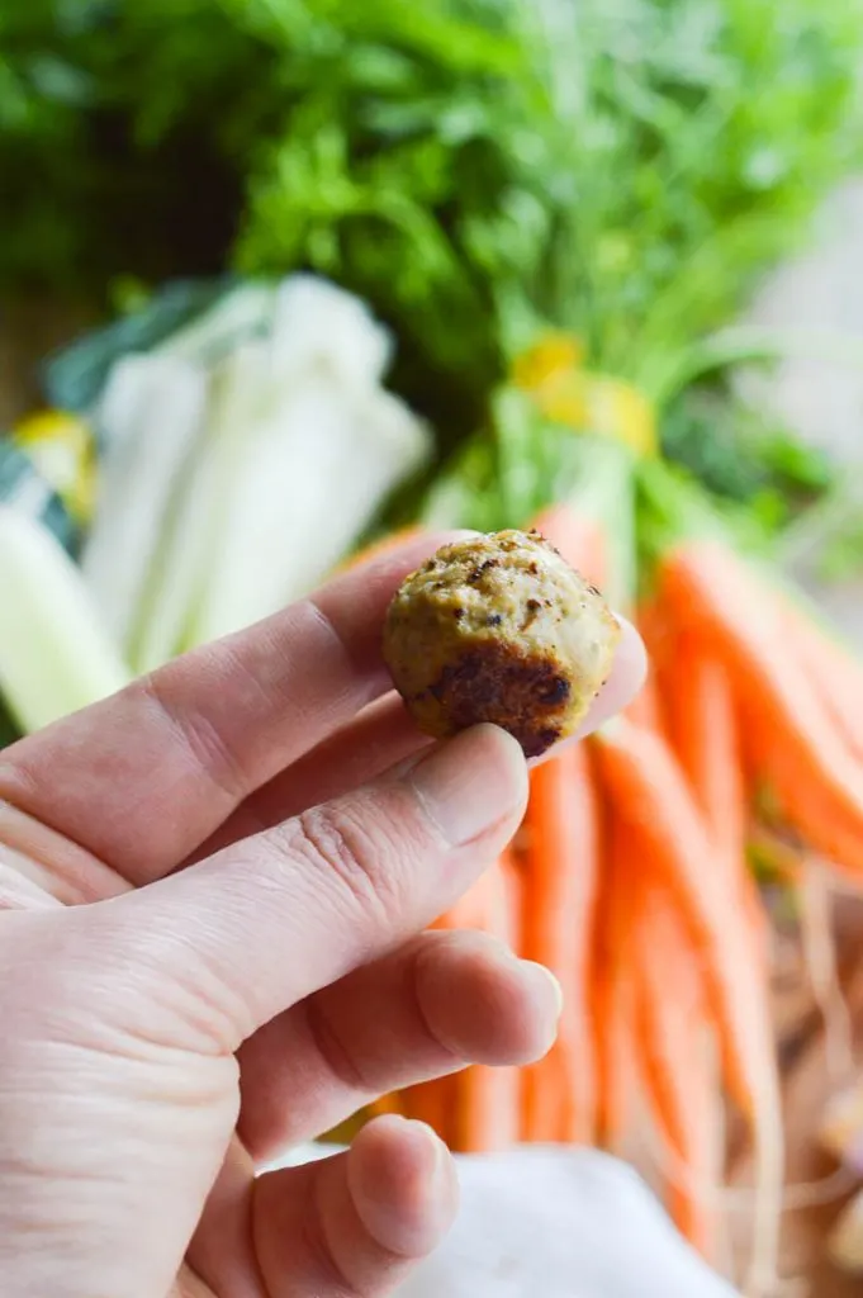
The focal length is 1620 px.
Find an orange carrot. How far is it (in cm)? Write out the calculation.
Location: (714, 943)
Edges: (636, 725), (772, 1279)
Apparent size = √((772 − 636)² + (1279 − 725)²) = 570 px
True size ≈ 12.3 cm
Depth = focal length × true size / apparent size = 1620 × 12.3 / 570 = 35.0 cm
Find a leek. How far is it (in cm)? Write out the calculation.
Location: (308, 456)
Edges: (237, 629), (360, 304)
Apparent size = √((360 − 237)² + (629 − 304)²) = 347 px
True size ≈ 9.0 cm
Depth = focal length × true size / apparent size = 1620 × 9.0 / 347 = 42.0 cm
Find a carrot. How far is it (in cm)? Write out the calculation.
Location: (563, 941)
Edges: (563, 754), (568, 1140)
Apparent size = √((568 − 563)² + (1140 − 754)²) = 386 px
True size ≈ 8.3 cm
Depth = focal length × true size / apparent size = 1620 × 8.3 / 386 = 34.8 cm
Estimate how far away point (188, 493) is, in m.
0.424
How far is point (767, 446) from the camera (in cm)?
45.9
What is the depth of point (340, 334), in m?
0.418
